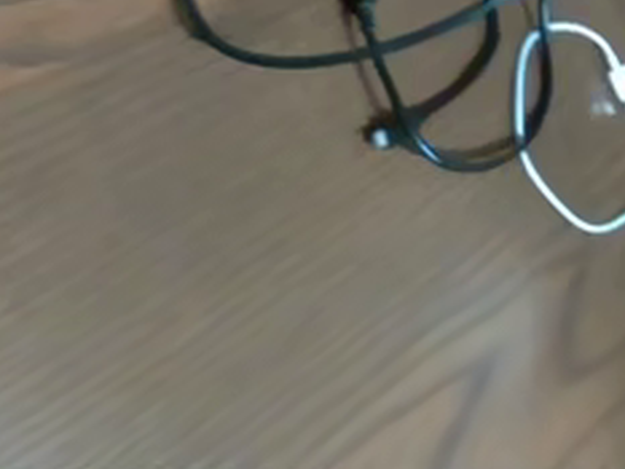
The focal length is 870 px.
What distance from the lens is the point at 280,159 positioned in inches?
12.58

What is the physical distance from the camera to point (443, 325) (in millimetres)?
365

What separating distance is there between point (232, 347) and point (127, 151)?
7.5cm

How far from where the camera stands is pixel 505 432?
1.253 ft

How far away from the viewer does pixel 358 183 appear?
1.128ft

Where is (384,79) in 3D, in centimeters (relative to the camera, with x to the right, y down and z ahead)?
(2.7, -6.0, 34.8)

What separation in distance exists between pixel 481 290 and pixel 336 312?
0.276ft

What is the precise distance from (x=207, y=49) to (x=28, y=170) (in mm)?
84

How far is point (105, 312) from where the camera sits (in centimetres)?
26.4

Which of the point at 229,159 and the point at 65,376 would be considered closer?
the point at 65,376

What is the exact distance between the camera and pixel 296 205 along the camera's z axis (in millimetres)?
322

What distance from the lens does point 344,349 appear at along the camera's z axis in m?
0.33

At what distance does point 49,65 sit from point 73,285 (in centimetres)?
6.9

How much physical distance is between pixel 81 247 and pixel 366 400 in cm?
12.8

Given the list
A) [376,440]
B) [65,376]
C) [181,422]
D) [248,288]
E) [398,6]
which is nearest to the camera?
[65,376]

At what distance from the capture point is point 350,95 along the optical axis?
1.142 feet

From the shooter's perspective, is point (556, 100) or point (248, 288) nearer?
point (248, 288)

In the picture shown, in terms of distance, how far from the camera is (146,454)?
0.876 feet

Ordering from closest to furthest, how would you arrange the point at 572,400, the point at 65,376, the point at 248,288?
the point at 65,376
the point at 248,288
the point at 572,400

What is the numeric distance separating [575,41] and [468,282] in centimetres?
15.4

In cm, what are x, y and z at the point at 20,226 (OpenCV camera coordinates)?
(-8.7, -0.2, 25.0)

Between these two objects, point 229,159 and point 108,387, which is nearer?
point 108,387

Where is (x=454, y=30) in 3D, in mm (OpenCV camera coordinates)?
(60, -89, 396)
